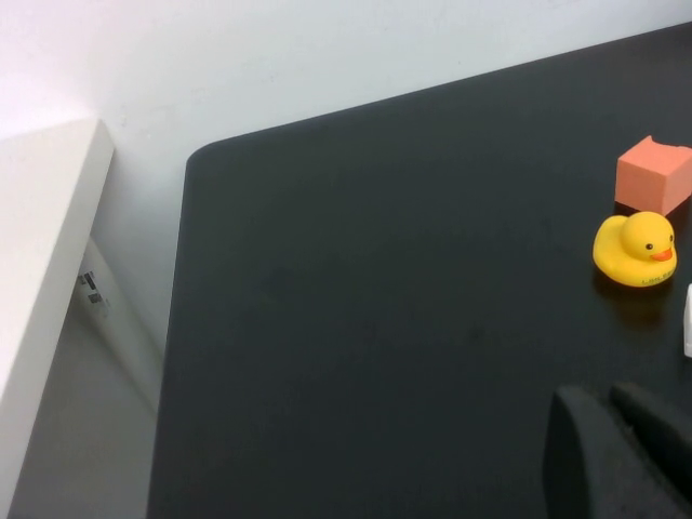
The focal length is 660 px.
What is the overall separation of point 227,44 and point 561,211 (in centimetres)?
36.7

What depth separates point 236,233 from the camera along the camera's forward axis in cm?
56.8

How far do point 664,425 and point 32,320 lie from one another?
459 mm

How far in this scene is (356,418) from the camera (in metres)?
0.396

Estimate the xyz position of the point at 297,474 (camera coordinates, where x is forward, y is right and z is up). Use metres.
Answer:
(0.375, -0.029, -0.118)

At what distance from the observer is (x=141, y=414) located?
3.099 ft

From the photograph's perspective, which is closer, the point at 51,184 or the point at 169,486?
the point at 169,486

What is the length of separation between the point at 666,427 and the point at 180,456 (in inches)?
13.71

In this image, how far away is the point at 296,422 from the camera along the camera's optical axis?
1.319 ft

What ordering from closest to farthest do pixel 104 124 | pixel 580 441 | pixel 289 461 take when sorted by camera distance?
1. pixel 580 441
2. pixel 289 461
3. pixel 104 124

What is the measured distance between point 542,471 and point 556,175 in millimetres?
277

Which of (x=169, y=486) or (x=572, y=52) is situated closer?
(x=169, y=486)

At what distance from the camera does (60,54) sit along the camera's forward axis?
0.644 metres

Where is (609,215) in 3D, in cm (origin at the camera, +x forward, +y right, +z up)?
(49.6, 19.5, 3.7)

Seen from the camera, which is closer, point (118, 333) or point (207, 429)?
point (207, 429)

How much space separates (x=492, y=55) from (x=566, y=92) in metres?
0.095

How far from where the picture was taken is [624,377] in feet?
1.262

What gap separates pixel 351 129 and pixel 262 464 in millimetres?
390

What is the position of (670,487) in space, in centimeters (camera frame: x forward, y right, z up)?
(8.4, 4.1, -2.8)

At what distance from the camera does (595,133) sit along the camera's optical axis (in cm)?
58.3

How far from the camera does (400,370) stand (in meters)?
0.418

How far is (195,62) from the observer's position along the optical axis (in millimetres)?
664

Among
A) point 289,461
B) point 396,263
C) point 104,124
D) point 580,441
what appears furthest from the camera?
point 104,124
